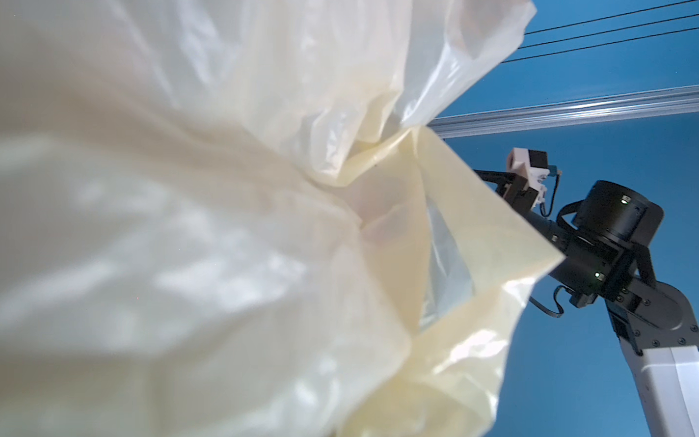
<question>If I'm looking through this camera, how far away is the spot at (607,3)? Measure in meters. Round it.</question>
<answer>0.60 meters</answer>
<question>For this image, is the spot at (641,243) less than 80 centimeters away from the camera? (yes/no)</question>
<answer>Yes</answer>
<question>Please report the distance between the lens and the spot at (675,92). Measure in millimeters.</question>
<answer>777 millimeters</answer>
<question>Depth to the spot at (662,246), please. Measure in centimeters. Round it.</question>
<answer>75 centimeters</answer>
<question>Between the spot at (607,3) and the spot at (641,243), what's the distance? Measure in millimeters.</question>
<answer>487 millimeters</answer>
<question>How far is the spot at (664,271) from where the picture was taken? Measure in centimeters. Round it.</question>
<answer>73 centimeters</answer>
